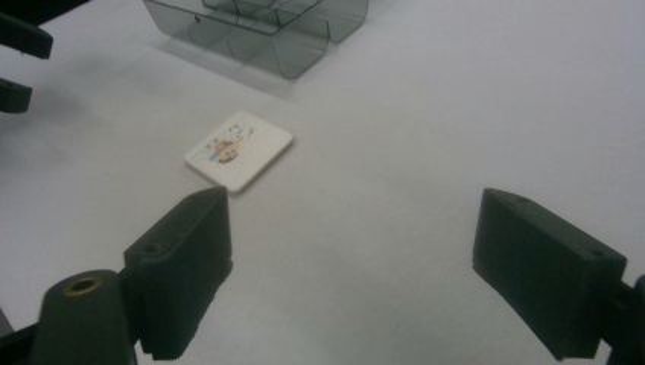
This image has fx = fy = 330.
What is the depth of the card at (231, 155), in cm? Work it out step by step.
Physical size ~ 6.0 cm
Endpoints: (207, 178), (268, 121)
Size in pixels = sqrt((268 - 207)**2 + (178 - 121)**2) = 83 px
Distance from the camera = focal length * physical size / size in pixels = 330 * 6.0 / 83 = 23.9 cm
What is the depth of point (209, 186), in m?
0.219
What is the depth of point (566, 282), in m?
0.066
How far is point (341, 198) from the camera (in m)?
0.198
